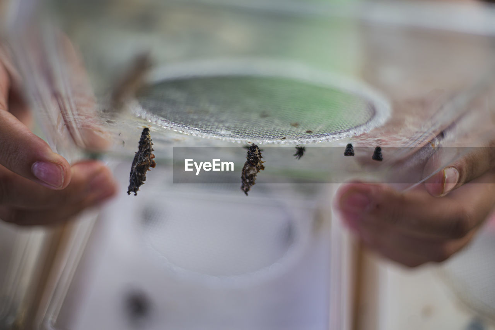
Input: Depth of the fine mesh netting @ 259,108 from the viewer?
Output: 14.6 cm
Input: Let me know the length of the fine mesh netting @ 259,108.
Output: 9.0 cm
